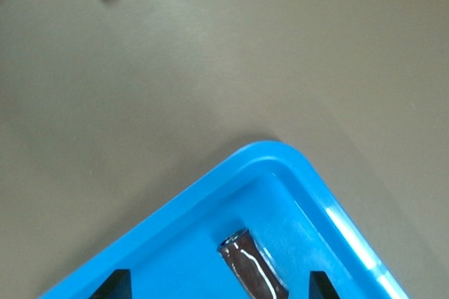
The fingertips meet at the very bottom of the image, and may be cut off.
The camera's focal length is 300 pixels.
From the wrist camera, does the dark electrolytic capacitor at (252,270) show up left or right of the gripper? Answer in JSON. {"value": "right"}
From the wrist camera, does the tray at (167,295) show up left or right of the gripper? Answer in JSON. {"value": "left"}
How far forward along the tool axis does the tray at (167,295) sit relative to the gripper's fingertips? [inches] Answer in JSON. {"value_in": 3.4}
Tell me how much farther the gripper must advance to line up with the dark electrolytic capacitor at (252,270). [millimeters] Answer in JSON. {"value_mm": 60}
